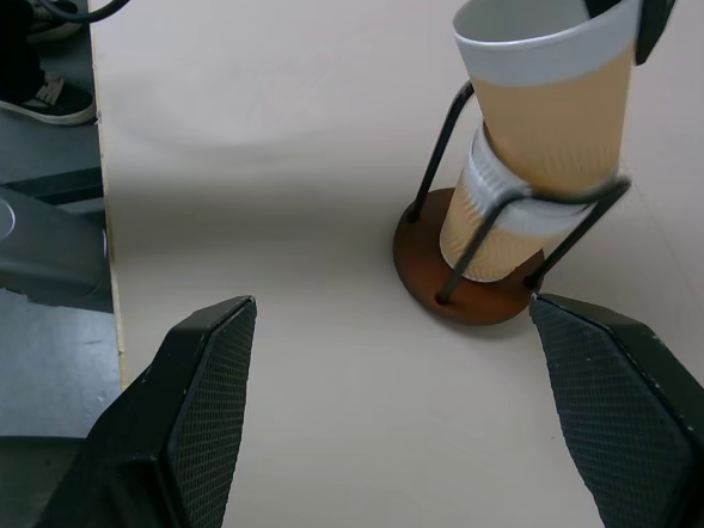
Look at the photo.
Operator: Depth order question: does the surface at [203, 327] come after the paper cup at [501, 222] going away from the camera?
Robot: nope
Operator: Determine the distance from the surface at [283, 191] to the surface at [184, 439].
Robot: ~28.4 cm
